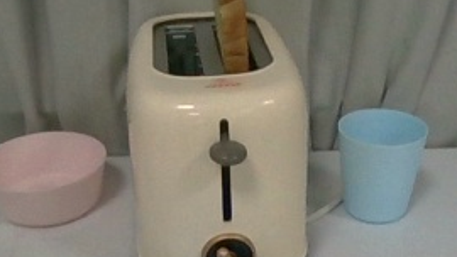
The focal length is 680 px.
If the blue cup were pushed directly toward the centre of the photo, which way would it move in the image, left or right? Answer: left
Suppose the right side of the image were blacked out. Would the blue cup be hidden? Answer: yes
